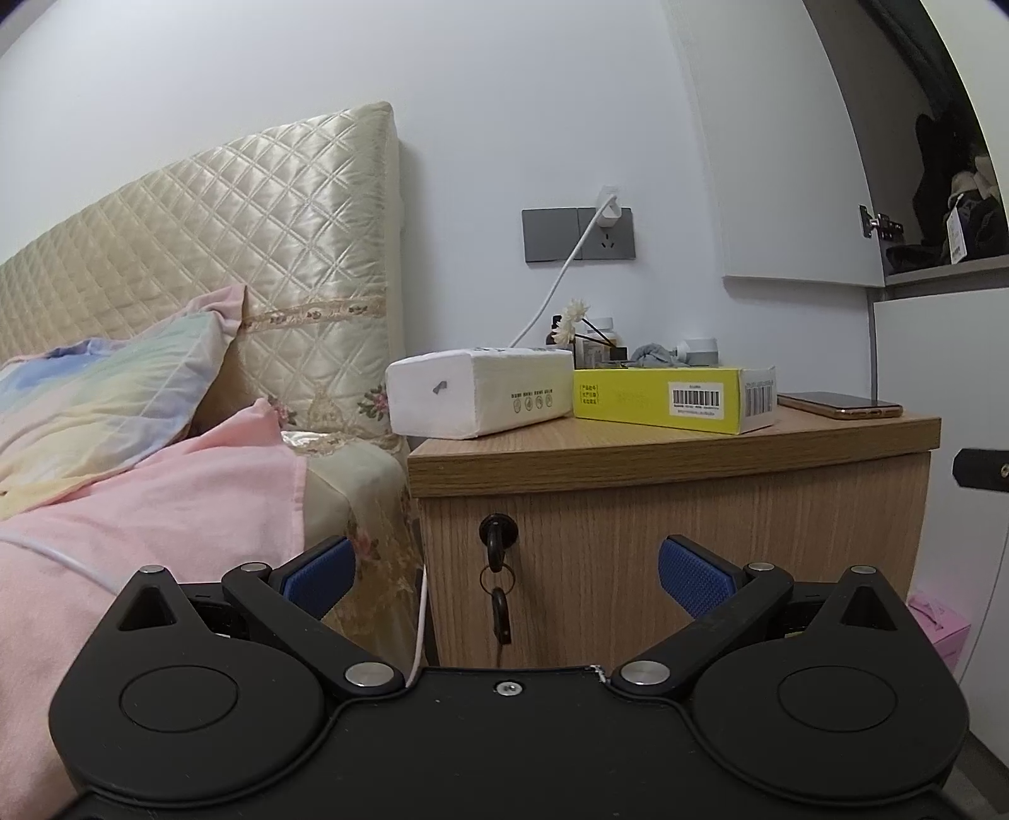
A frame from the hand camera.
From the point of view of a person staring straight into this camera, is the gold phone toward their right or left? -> left
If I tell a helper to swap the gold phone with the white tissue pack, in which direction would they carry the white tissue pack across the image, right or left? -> right
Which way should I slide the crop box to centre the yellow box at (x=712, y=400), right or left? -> right
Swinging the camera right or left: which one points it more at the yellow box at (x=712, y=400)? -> right
